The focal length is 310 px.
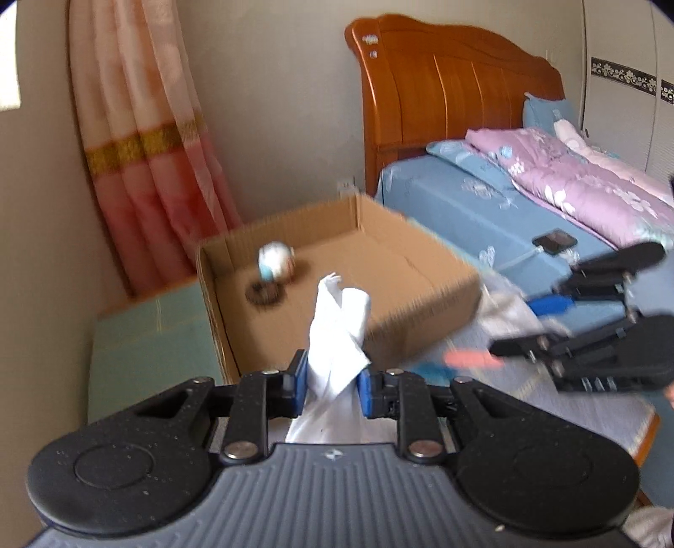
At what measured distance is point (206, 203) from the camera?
0.716 meters

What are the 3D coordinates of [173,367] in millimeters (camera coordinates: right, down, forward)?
(-182, 96, 316)

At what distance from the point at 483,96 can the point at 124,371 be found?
1.637 meters

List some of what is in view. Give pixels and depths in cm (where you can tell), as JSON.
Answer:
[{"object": "wooden headboard", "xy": [455, 97], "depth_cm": 111.9}, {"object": "lilac quilt", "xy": [589, 181], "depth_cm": 73.5}, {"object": "white cloth", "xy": [339, 333]}]

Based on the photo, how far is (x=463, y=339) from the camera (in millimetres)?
322

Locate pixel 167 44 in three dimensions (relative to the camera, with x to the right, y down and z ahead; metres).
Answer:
(-0.378, -0.544, 0.482)

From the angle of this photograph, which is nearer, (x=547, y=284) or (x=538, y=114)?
(x=547, y=284)

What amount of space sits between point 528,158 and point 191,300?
3.589ft

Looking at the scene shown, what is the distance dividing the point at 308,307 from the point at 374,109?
0.936 metres

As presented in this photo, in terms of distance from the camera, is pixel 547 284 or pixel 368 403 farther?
pixel 547 284

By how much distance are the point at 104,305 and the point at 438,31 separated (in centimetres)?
154.9

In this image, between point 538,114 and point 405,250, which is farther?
point 538,114

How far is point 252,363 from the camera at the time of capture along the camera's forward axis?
0.299m

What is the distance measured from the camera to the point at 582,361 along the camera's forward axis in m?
0.128

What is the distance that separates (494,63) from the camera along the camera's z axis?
115.1 centimetres

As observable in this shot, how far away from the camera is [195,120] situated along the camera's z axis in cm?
65.9

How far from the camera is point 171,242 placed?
0.677m

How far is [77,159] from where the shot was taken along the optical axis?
0.460 meters
